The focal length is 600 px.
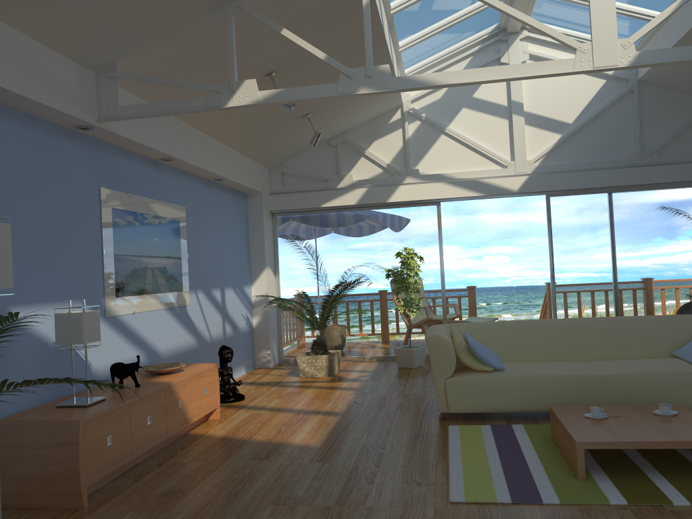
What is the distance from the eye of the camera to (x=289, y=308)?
7.24 m

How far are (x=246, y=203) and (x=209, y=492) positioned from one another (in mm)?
4774

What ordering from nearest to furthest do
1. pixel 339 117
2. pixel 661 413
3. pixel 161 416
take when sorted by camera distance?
pixel 661 413, pixel 161 416, pixel 339 117

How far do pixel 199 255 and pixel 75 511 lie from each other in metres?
3.24

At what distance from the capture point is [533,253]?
13.7 m

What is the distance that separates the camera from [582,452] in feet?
10.1

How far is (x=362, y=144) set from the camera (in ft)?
25.4

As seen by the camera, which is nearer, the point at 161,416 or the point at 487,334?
the point at 161,416

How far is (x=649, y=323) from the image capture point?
4.87 meters

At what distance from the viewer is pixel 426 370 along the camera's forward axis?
22.0ft

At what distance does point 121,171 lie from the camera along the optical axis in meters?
4.62

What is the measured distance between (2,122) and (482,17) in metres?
5.32

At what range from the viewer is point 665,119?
7137mm

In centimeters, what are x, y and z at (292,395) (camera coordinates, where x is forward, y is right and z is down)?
(570, -51, 129)

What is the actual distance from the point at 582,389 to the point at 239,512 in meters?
2.58

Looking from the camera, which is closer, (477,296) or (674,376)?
(674,376)

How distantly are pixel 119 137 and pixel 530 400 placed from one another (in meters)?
3.50

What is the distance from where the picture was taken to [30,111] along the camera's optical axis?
11.8ft

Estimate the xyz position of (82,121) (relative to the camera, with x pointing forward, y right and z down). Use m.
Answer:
(3.85, -1.69, -0.89)

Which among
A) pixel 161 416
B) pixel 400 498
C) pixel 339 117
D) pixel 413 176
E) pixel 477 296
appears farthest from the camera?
pixel 477 296

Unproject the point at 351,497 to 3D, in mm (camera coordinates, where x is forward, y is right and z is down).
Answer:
(3041, 29, 1209)

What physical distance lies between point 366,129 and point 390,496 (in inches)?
217
